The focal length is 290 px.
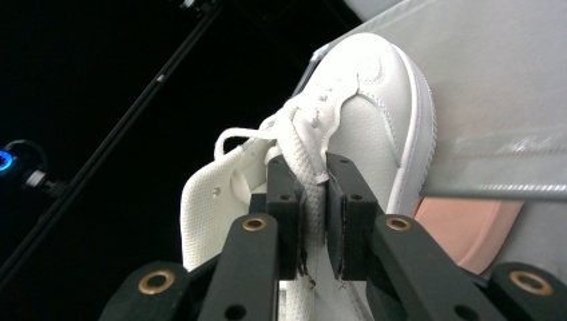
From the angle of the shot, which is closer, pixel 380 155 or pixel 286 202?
pixel 286 202

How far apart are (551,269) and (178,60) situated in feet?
3.891

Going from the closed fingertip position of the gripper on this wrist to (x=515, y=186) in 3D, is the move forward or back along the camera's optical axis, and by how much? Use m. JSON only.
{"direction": "forward", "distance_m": 0.029}

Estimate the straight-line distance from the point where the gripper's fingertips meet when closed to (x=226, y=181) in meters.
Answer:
0.034

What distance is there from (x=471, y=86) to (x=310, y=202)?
163 mm

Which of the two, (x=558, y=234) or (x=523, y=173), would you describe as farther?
(x=558, y=234)

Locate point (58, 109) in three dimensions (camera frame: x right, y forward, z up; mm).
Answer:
(-734, 942, 167)

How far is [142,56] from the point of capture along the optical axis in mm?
1084

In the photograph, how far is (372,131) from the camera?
0.156 metres

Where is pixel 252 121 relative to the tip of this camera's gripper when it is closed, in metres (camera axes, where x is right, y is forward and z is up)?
(-0.145, 1.177, 0.179)

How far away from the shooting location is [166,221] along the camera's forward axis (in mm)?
1095

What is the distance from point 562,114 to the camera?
14.0cm

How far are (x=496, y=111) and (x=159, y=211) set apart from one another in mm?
1108

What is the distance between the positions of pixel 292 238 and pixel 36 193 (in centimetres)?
114.3

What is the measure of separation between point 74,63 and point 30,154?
327 millimetres

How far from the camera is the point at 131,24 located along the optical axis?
1.068 m

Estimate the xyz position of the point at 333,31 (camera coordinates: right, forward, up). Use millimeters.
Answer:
(247, 1410, 626)

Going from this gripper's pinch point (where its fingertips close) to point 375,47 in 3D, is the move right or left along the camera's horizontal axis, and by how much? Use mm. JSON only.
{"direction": "right", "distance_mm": 47}

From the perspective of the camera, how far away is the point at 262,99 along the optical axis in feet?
4.333

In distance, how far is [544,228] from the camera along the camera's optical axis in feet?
0.903

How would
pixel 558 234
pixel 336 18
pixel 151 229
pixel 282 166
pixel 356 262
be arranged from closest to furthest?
pixel 356 262
pixel 282 166
pixel 558 234
pixel 151 229
pixel 336 18

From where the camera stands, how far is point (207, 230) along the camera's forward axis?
123 mm

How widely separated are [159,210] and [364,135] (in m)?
1.074

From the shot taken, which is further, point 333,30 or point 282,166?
point 333,30

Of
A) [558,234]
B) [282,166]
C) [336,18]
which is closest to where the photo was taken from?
[282,166]

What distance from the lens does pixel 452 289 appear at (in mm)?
49

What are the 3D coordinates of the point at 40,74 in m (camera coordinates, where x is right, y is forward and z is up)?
(-0.774, 0.922, 0.275)
